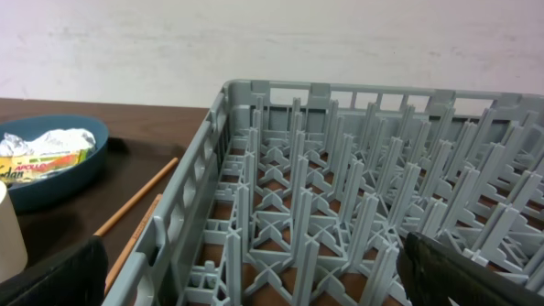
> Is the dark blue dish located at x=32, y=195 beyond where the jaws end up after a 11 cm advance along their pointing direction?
Yep.
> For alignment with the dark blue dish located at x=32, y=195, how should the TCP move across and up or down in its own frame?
Left by 23.7 cm, down by 10.6 cm.
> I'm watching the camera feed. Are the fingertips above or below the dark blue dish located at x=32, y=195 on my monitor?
Below.
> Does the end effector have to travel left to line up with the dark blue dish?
Yep.
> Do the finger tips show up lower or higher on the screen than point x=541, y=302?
Higher.
